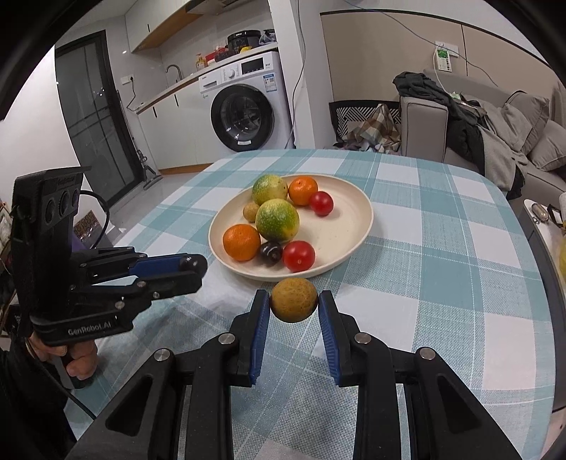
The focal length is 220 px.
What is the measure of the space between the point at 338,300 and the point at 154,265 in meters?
0.166

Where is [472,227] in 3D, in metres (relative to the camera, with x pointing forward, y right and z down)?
(0.217, 0.239, -0.023)

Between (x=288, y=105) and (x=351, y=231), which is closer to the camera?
(x=351, y=231)

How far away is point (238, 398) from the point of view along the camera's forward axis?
0.133m

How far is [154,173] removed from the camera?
6.516 ft

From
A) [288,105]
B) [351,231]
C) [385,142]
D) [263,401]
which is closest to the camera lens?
[263,401]

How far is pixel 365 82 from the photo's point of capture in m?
1.169

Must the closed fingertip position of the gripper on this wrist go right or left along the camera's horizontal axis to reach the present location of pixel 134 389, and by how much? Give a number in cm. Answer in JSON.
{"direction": "left", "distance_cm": 5.4}

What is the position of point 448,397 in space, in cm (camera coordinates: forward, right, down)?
(4.5, 5.2, 5.1)

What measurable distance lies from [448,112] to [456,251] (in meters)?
0.814

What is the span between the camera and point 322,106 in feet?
3.922

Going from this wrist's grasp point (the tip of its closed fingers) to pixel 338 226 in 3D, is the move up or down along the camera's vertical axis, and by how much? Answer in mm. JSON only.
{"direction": "up", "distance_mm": 58}

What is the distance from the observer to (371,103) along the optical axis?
1235 millimetres

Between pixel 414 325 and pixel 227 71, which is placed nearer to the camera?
pixel 414 325

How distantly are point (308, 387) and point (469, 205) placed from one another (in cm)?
33.0

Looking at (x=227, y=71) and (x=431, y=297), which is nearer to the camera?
(x=431, y=297)

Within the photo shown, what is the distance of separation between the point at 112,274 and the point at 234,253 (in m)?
0.128

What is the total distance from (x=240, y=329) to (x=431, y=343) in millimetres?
151

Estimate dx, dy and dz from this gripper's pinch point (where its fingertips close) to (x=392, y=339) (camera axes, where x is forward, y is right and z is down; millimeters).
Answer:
(20, 78, 39)

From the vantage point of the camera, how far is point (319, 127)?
120.6 centimetres

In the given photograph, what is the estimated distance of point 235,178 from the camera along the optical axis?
1.399ft

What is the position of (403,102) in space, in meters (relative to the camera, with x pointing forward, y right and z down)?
(0.709, 0.482, -0.621)

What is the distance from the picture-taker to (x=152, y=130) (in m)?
1.637

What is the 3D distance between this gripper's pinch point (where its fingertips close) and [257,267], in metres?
0.106

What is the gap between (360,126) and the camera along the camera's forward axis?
1336mm

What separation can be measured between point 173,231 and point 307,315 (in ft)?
0.968

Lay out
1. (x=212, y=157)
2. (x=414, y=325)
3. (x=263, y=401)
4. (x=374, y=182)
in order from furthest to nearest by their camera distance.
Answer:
(x=212, y=157) > (x=374, y=182) > (x=414, y=325) > (x=263, y=401)
